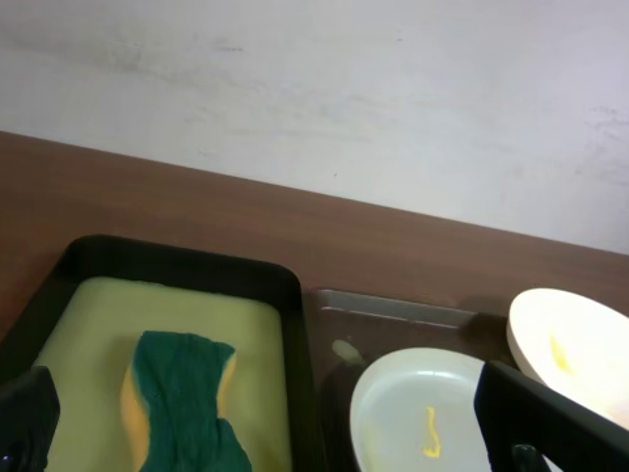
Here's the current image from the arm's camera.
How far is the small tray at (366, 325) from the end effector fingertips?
31.5 centimeters
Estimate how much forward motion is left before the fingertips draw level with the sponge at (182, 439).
8.6 centimeters
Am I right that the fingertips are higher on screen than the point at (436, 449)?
Yes
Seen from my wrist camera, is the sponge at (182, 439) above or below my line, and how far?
Down 12.6 centimeters
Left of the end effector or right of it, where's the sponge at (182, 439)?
Left
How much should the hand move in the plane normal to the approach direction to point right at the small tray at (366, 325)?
Right 9.0 centimeters, then down 17.5 centimeters
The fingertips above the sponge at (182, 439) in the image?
Yes
